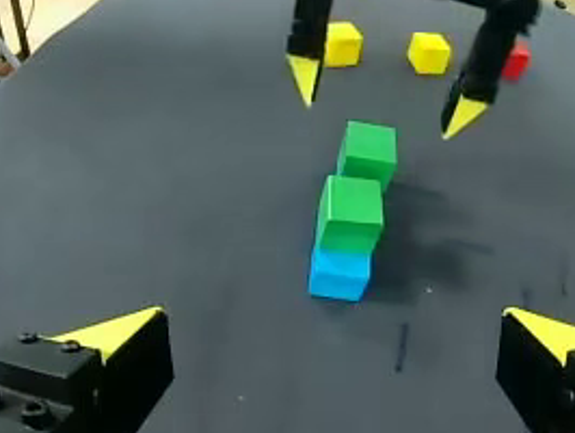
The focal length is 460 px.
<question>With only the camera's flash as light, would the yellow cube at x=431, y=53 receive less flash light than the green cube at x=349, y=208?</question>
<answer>yes</answer>
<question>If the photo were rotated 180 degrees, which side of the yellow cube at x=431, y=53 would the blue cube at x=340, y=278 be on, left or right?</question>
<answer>right</answer>
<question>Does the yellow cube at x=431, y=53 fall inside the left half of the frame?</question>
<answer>no</answer>
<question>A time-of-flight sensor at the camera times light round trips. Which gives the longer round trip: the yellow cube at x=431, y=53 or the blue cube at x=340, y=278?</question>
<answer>the yellow cube</answer>
